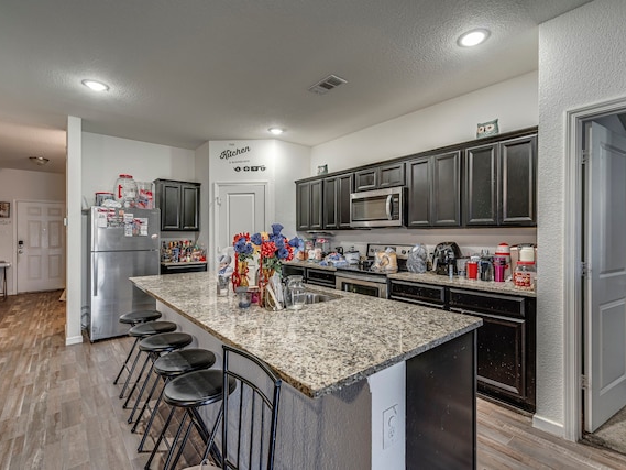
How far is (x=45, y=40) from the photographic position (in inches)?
93.8

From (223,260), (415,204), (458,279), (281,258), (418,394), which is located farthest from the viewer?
(415,204)

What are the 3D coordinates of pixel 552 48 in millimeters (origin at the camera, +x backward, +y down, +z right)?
(-2111, -1192, 1537)

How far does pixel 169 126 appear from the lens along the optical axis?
14.0 ft

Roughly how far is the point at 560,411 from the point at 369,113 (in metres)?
3.20

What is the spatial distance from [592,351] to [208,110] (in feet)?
13.0

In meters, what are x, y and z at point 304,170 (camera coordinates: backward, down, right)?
(-5.27, -1.03, -0.14)

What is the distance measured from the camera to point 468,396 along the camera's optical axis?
5.02 feet

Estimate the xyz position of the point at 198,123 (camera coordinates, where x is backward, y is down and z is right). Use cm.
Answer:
(-418, -138, -142)

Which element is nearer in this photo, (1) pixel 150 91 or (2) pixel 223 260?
(2) pixel 223 260

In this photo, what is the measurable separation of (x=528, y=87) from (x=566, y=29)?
2.66 ft

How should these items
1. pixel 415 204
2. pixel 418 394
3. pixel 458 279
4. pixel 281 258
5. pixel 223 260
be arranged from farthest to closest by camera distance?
pixel 415 204, pixel 458 279, pixel 223 260, pixel 281 258, pixel 418 394

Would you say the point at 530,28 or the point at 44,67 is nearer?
the point at 530,28

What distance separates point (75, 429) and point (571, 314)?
10.6ft

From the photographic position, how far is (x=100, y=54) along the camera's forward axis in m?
2.57

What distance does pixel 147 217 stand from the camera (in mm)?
4420

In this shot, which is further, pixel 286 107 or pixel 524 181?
pixel 286 107

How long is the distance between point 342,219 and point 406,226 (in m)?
1.00

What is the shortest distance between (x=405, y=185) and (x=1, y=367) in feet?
14.1

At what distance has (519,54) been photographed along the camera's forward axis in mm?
2526

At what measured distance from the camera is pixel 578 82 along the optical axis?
1994mm

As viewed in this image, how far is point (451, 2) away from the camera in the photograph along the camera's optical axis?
1.97 meters

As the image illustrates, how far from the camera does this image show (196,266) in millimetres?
4868
